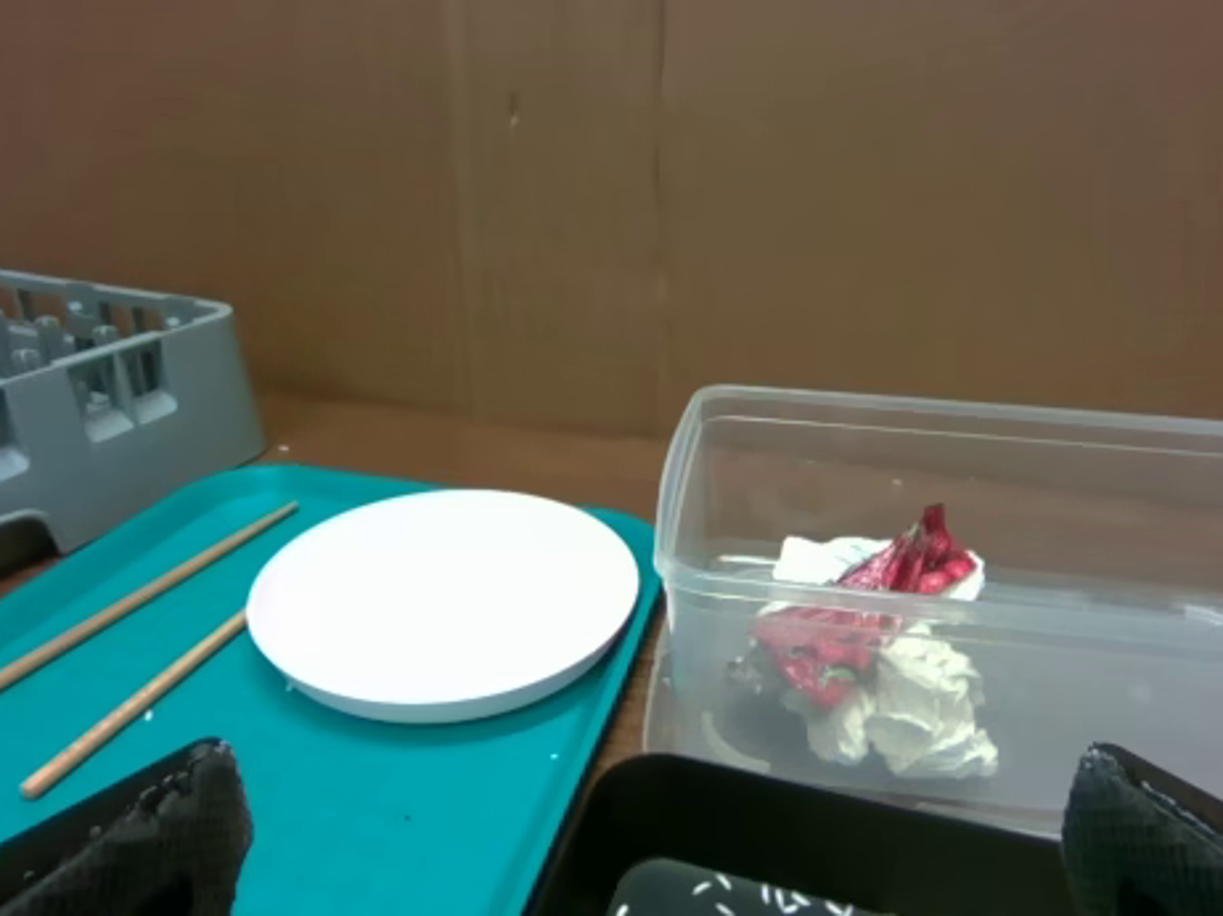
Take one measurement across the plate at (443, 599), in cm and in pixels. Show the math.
Actual size ≈ 17.8 cm
Opposite edges: (250, 606), (634, 606)
Size in pixels = 634 − 250 = 384 px
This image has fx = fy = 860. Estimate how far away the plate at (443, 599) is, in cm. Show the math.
Distance from the camera = focal length × actual size ÷ size in pixels = 860 × 17.8 ÷ 384 = 39.9 cm
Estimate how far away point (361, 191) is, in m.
0.624
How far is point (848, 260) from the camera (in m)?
0.562
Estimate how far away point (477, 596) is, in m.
0.437
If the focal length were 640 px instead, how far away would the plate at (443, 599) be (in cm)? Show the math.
Distance from the camera = focal length × actual size ÷ size in pixels = 640 × 17.8 ÷ 384 = 29.7 cm
